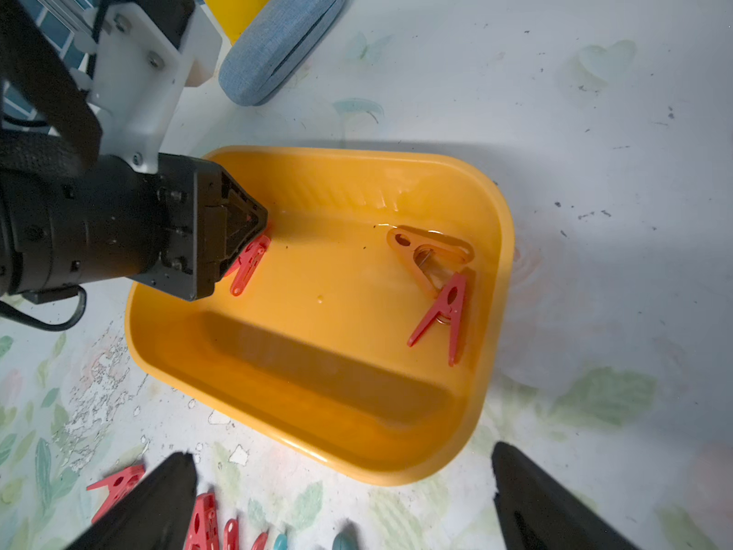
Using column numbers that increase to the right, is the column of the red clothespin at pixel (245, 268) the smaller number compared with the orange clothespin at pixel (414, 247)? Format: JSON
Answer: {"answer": "yes"}
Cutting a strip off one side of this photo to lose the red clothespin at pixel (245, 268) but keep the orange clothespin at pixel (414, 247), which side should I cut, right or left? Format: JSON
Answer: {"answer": "left"}
